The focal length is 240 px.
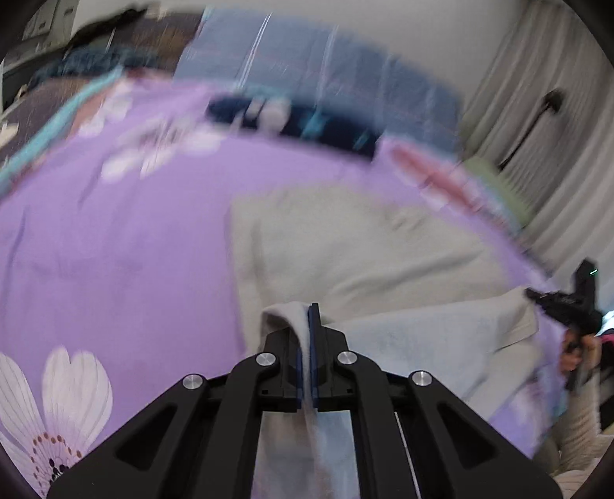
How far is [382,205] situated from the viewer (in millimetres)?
359

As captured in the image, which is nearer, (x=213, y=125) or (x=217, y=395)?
(x=217, y=395)

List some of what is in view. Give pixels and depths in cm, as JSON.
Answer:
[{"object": "pale grey garment", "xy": [348, 251], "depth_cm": 26.1}, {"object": "purple flowered bedsheet", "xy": [113, 231], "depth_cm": 18.6}]

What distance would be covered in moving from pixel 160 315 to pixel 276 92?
0.888m

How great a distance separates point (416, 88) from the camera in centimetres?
97.4

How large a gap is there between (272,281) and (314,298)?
3.9 centimetres

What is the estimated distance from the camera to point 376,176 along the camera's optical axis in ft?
1.390

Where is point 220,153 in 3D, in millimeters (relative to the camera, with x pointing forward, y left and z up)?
(323, 129, 143)

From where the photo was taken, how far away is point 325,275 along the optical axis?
0.225m

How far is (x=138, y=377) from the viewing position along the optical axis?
118 mm

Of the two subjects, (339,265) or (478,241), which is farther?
(478,241)

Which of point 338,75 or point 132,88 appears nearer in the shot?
point 132,88

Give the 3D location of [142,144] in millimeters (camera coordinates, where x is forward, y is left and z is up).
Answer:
(319, 290, 185)

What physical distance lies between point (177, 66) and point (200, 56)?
0.099m

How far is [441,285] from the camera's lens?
0.281 meters

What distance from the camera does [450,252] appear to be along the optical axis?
1.138 ft

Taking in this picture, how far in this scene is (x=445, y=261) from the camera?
1.065 feet
